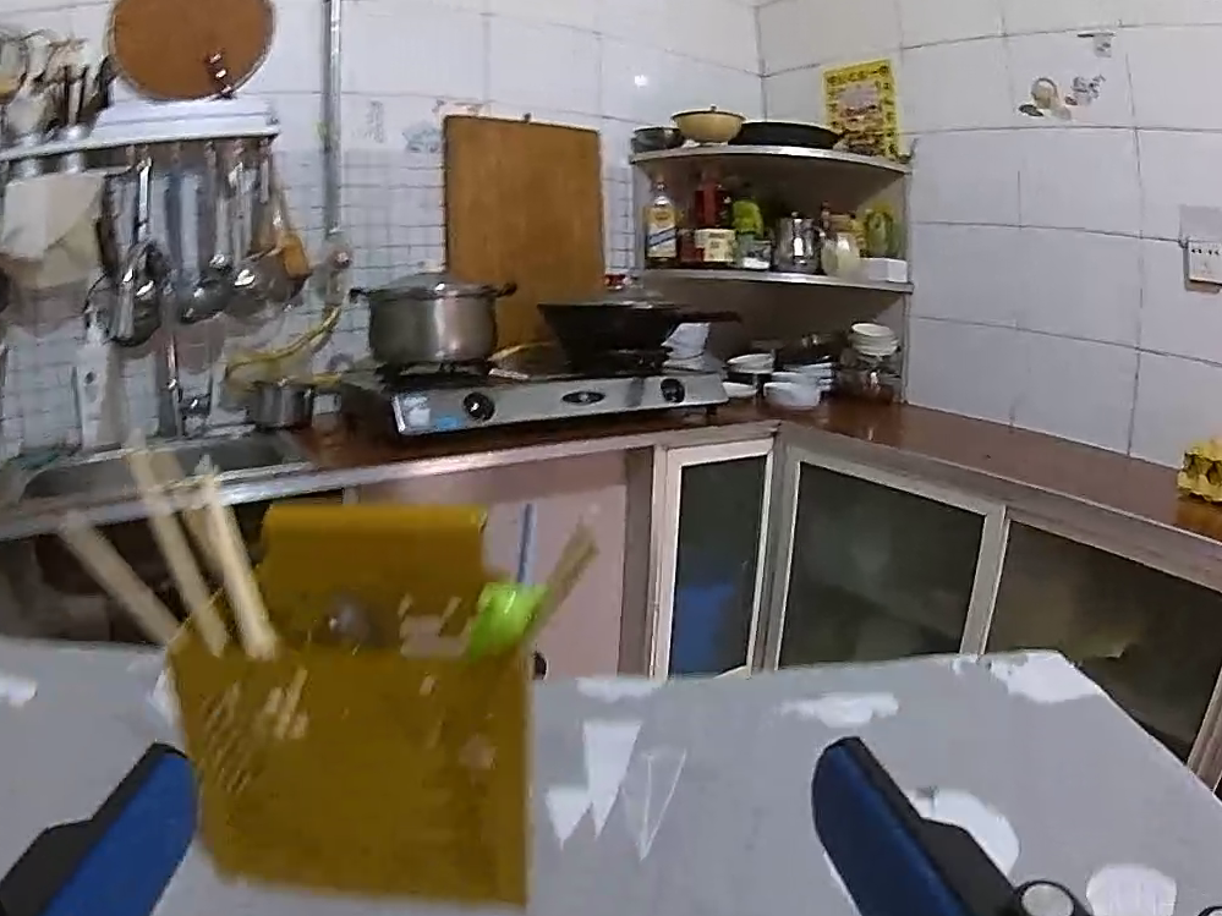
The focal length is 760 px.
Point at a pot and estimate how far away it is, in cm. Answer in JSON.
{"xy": [437, 322], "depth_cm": 132.3}
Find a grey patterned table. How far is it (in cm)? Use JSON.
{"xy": [744, 895], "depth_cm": 30.6}
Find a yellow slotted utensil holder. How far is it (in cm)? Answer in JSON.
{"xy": [365, 760], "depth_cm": 29.5}
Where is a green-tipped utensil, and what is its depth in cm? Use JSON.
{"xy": [509, 613], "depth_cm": 26.4}
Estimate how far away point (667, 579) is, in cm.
147.7
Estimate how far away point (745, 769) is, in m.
0.396
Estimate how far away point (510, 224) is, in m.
1.723
